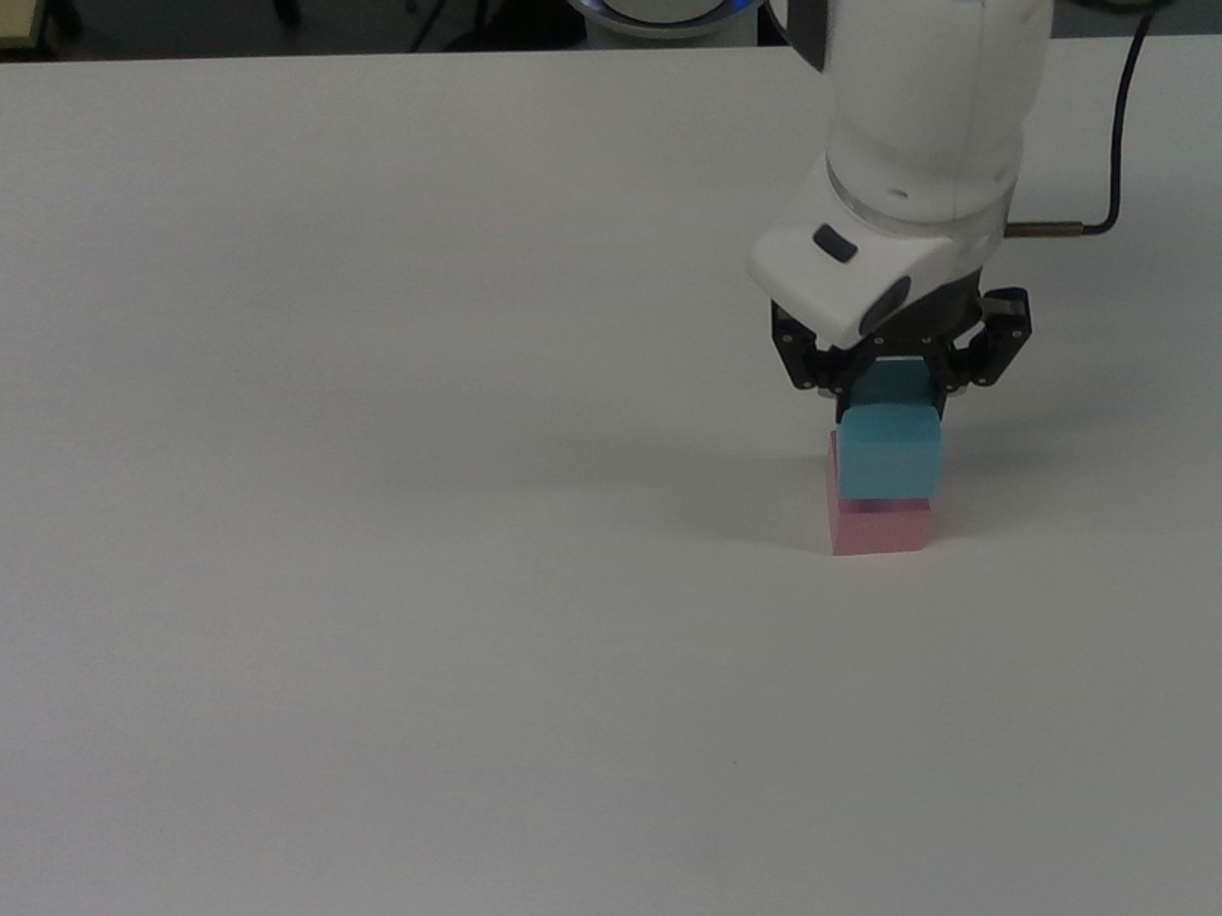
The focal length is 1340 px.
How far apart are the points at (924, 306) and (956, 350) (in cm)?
11.7
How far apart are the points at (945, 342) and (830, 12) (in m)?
0.221
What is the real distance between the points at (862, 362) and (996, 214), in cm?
14.8
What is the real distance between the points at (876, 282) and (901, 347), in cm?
14.0
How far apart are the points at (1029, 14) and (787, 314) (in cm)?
24.6
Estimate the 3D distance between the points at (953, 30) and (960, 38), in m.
0.005
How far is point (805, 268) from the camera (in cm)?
59.8
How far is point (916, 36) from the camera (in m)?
0.496
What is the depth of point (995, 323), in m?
0.723
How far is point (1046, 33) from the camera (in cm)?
51.8
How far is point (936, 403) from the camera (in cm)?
78.4
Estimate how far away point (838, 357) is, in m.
0.765
